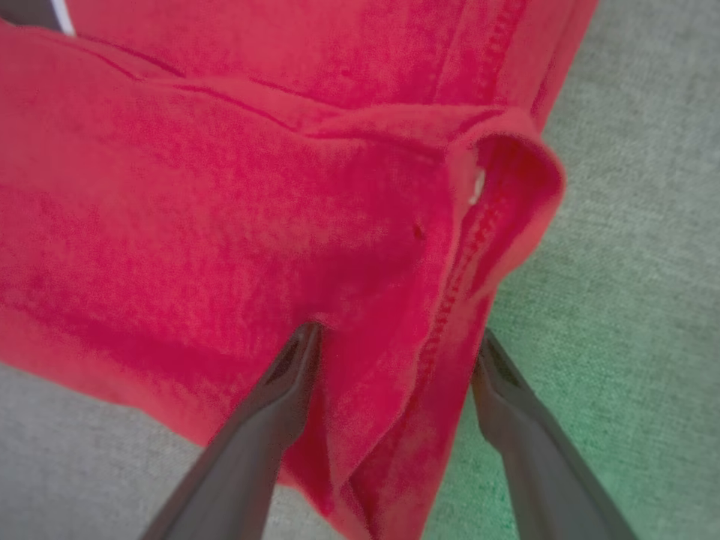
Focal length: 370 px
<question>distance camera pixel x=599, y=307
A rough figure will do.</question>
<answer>It's 9 centimeters away.</answer>
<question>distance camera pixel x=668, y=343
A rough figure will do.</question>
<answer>It's 8 centimeters away.</answer>
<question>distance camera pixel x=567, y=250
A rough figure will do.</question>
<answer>It's 9 centimeters away.</answer>
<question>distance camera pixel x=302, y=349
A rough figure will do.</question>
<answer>It's 9 centimeters away.</answer>
